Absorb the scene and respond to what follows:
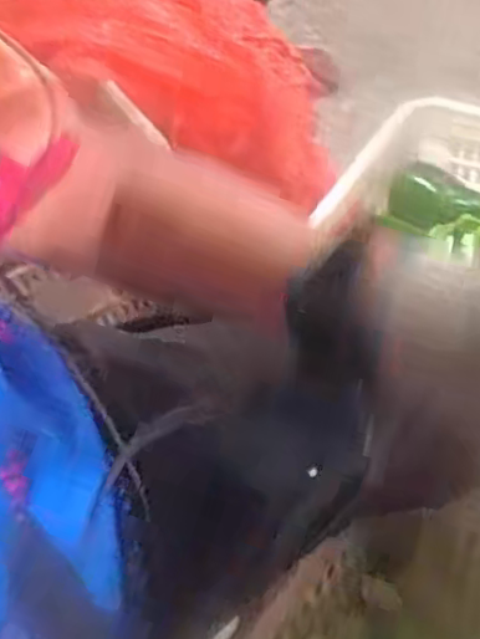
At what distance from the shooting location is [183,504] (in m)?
0.481

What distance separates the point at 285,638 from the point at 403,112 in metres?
0.555

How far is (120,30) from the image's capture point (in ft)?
3.501

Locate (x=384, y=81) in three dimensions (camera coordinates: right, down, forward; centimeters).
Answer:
(28.7, -47.2, 149.4)

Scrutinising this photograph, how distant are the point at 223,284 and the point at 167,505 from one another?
0.154 meters

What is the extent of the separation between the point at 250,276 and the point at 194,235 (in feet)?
0.114

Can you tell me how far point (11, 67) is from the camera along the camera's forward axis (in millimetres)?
291

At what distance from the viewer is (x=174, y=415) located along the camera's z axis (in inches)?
19.34

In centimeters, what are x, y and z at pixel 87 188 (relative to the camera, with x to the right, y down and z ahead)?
(-7.4, -6.5, 38.8)

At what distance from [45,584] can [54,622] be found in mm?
22

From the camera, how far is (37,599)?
37.9 centimetres

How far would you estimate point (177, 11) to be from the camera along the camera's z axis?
1079mm

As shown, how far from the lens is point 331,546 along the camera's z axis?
614mm

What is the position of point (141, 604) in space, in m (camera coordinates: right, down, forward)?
(-0.054, 0.158, 0.455)

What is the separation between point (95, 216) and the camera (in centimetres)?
39.8

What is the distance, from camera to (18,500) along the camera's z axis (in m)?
0.336
